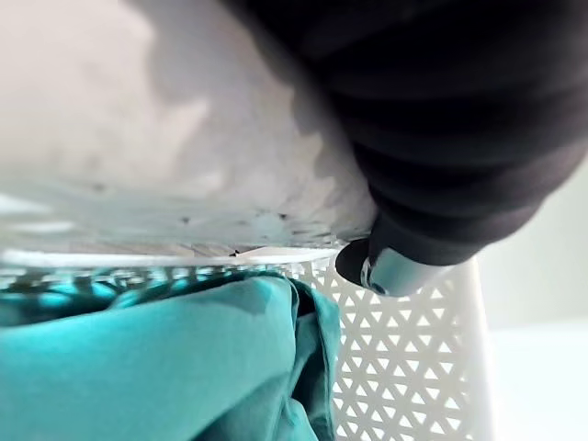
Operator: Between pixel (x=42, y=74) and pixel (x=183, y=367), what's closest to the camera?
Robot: Pixel (x=42, y=74)
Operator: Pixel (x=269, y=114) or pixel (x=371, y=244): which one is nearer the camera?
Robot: Pixel (x=269, y=114)
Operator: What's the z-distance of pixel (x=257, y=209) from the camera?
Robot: 6.1 cm
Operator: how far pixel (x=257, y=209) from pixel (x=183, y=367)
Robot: 4.5 cm
